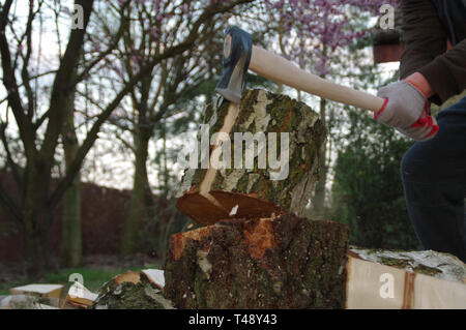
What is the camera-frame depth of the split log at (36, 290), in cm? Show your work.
Opposite edges: (9, 290), (62, 290)
True span across the line of sight: about 23.1 cm
Span in pixels = 62 - 9 = 53 px
Focal length: about 390 px
Distance = focal length * true span / span in pixels = 390 * 23.1 / 53 = 170.0 cm
